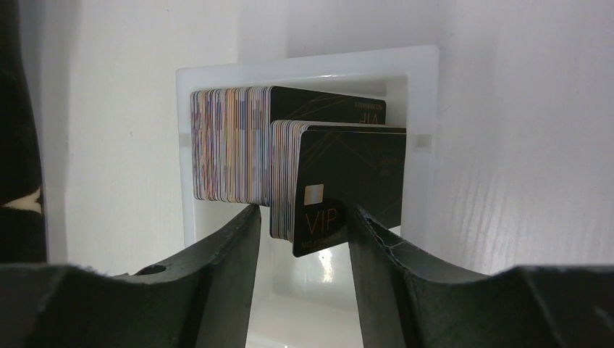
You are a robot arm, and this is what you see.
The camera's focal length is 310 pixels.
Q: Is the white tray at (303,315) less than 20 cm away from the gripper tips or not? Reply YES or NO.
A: YES
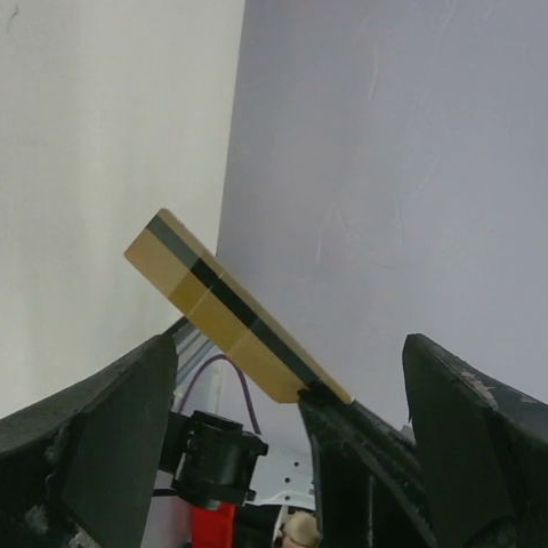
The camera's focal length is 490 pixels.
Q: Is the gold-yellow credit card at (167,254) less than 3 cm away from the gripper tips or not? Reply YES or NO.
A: NO
